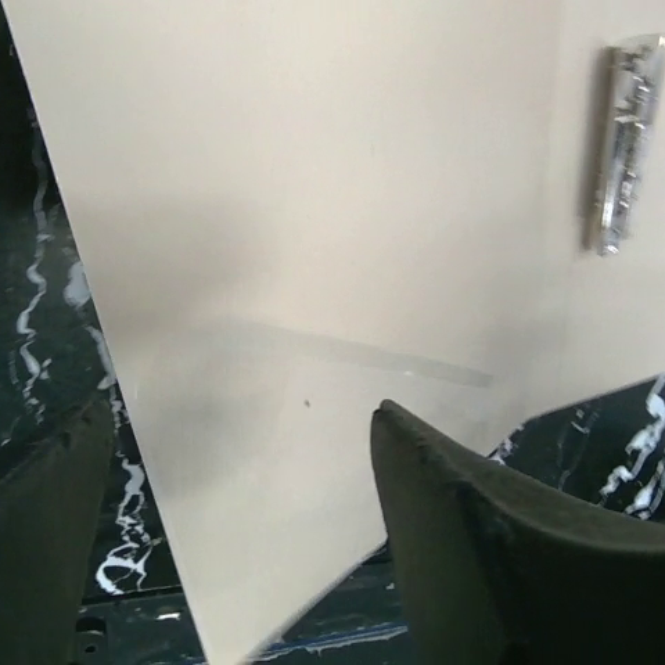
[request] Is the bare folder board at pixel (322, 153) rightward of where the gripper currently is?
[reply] yep
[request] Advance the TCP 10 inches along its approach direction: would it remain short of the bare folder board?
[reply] nope
